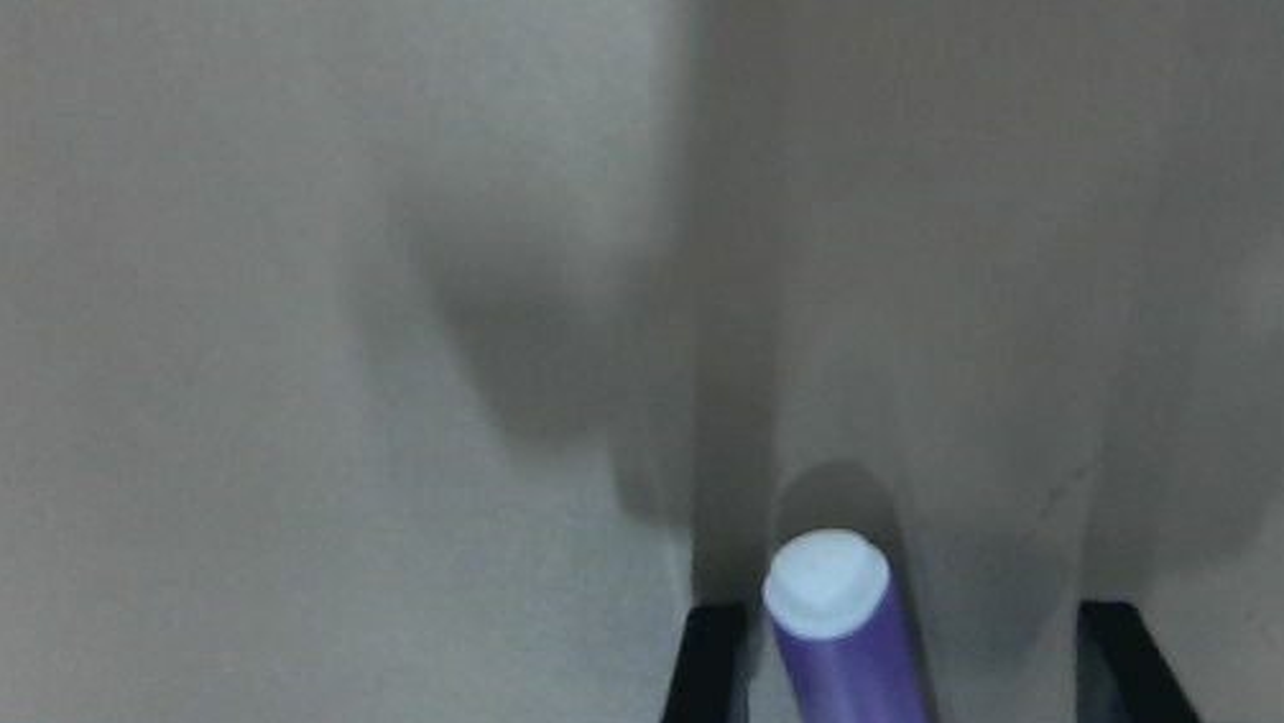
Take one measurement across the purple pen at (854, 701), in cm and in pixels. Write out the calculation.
Actual size ≈ 1.5 cm
Edges: (803, 718), (918, 682)
Apparent size = √((918 − 803)² + (718 − 682)²) = 121 px
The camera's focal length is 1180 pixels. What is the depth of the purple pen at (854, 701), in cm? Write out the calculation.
Distance = focal length × actual size ÷ apparent size = 1180 × 1.5 ÷ 121 = 14.6 cm
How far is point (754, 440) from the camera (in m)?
0.145
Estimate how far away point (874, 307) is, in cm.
13.8
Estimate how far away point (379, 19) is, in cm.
12.1
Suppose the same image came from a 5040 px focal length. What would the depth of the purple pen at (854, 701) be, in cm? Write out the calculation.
Distance = focal length × actual size ÷ apparent size = 5040 × 1.5 ÷ 121 = 62.5 cm
